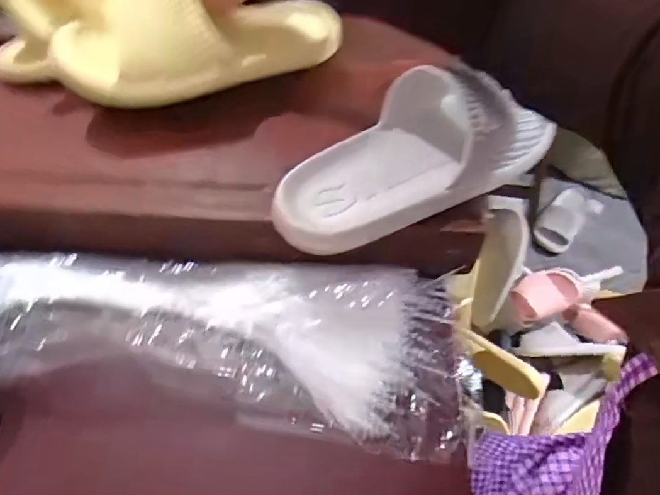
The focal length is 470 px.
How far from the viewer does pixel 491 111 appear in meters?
0.369

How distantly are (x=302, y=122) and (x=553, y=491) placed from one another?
16.55 inches

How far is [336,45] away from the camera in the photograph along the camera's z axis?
0.476 m

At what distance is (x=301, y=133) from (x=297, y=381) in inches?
9.05

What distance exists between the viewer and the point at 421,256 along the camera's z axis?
403 millimetres

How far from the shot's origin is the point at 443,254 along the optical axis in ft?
1.319

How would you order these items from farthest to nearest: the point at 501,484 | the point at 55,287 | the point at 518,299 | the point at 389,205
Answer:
the point at 518,299 > the point at 501,484 > the point at 55,287 > the point at 389,205

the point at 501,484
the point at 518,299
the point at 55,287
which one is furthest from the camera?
the point at 518,299

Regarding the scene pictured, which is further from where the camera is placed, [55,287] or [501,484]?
[501,484]

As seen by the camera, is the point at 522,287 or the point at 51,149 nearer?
the point at 51,149

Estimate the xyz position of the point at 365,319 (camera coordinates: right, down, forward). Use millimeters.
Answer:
(28, 57, 382)

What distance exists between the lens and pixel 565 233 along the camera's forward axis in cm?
141.0

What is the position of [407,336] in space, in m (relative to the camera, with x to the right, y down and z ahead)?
(0.061, 0.070, 0.382)

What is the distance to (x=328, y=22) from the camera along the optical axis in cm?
48.9

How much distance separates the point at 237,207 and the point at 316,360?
140 mm

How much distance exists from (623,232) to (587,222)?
0.093 meters

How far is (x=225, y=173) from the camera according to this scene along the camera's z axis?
44.4cm

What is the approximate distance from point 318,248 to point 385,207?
0.060 meters

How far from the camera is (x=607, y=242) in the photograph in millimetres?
1374

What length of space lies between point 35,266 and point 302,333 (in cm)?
24.0

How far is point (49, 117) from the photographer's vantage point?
439 millimetres

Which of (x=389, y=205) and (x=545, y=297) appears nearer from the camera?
(x=389, y=205)

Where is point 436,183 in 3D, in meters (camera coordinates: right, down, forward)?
(0.086, -0.052, 0.382)
